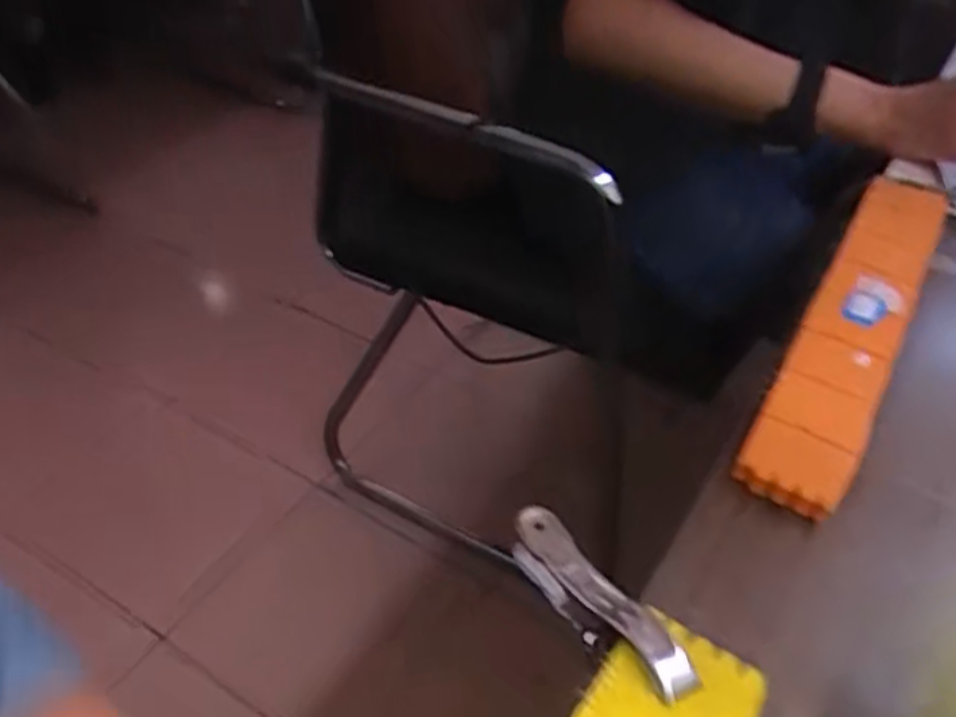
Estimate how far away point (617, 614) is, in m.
0.38
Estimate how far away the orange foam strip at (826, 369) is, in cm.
53.1
